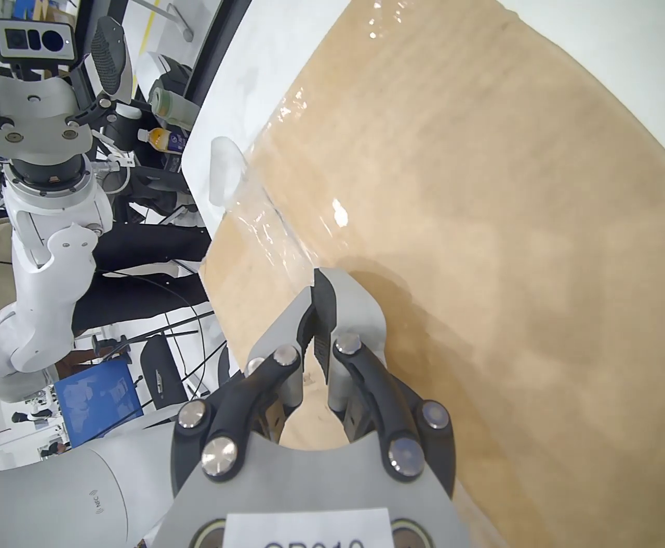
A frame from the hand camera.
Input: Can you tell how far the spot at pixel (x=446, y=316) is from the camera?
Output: The z-distance from the camera to the spot at pixel (x=446, y=316) is 128mm.
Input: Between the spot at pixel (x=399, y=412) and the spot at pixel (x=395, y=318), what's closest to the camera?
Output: Between the spot at pixel (x=395, y=318) and the spot at pixel (x=399, y=412), the nearer to the camera turns out to be the spot at pixel (x=399, y=412).
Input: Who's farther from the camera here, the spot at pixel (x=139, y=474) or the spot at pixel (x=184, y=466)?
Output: Of the spot at pixel (x=139, y=474) and the spot at pixel (x=184, y=466), the camera is farther from the spot at pixel (x=139, y=474).
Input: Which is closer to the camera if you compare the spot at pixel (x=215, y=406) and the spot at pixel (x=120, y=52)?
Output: The nearer to the camera, of the spot at pixel (x=215, y=406) and the spot at pixel (x=120, y=52), is the spot at pixel (x=215, y=406).
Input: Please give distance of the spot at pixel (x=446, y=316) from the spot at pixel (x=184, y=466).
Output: The spot at pixel (x=184, y=466) lies at a distance from the spot at pixel (x=446, y=316) of about 122mm.
